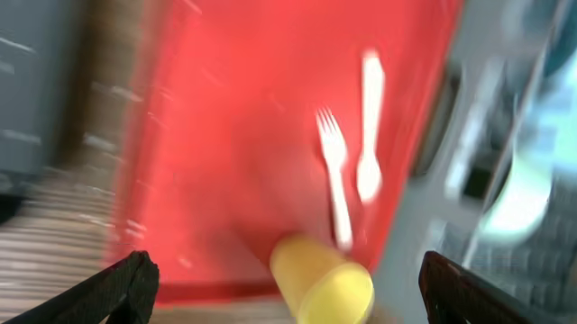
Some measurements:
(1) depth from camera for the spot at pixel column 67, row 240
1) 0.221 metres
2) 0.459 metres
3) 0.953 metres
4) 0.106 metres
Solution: 1
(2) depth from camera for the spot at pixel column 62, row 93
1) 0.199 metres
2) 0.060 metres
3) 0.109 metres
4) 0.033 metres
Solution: 1
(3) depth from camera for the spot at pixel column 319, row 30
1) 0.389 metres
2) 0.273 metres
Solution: 2
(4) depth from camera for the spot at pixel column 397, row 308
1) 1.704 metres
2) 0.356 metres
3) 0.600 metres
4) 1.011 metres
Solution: 2
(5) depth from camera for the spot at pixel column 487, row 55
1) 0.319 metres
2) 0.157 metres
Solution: 1
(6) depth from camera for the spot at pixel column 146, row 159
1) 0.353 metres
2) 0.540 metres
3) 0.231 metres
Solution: 3
